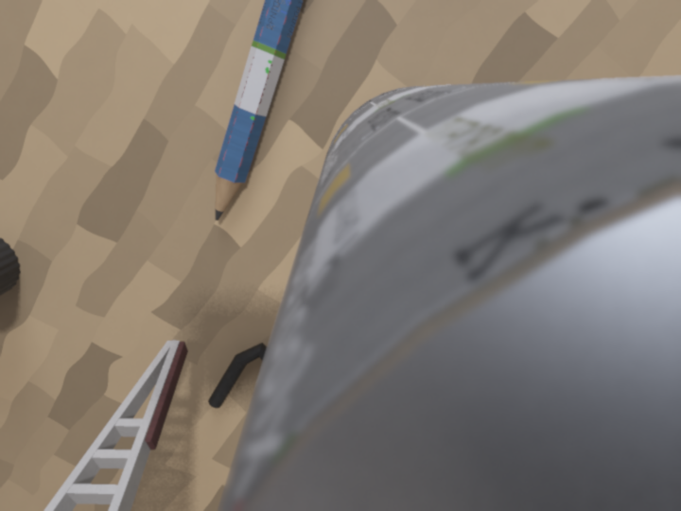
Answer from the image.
(1) Next: the can seen at (481, 308) or the point at (202, 151), which is closer to the camera?
Solution: the can seen at (481, 308)
(2) Depth reading at the point at (13, 219)?
Solution: 147 millimeters
(3) what depth is the point at (6, 174) at
Solution: 142 millimeters
(4) How far from the camera would you say the point at (235, 232) is?
Solution: 147 millimeters
